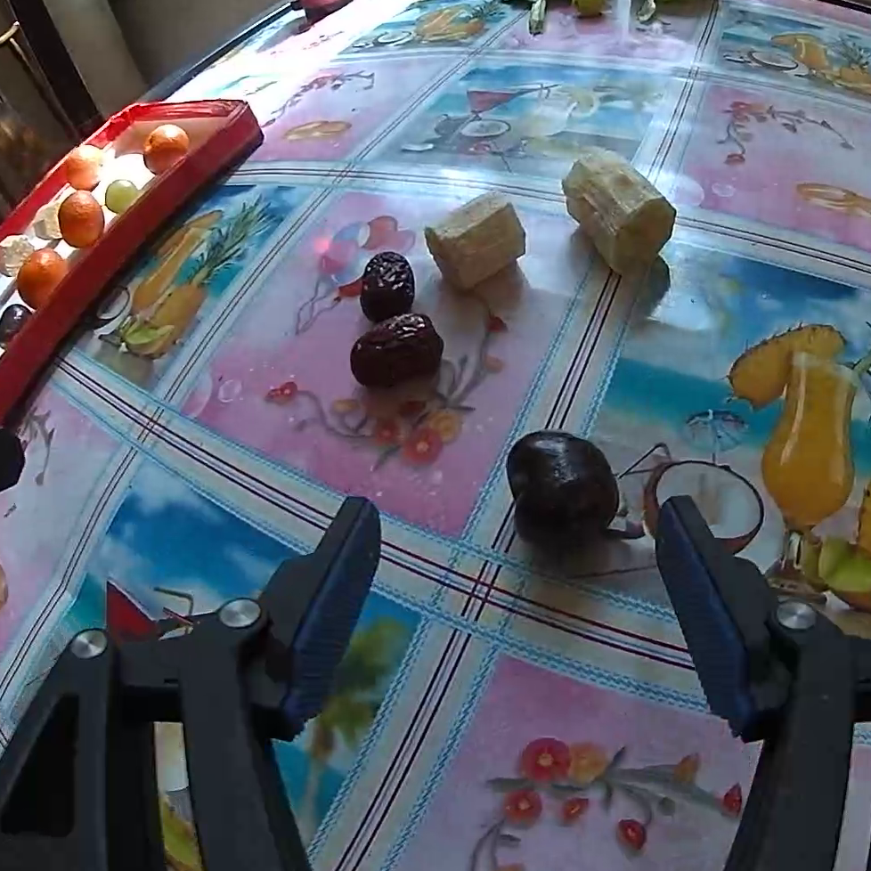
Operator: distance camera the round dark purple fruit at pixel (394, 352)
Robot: Looks like 0.164 m.
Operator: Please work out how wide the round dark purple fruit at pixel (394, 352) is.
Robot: About 0.020 m across.
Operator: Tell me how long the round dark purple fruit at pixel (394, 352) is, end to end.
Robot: I'd put the round dark purple fruit at pixel (394, 352) at 0.030 m.
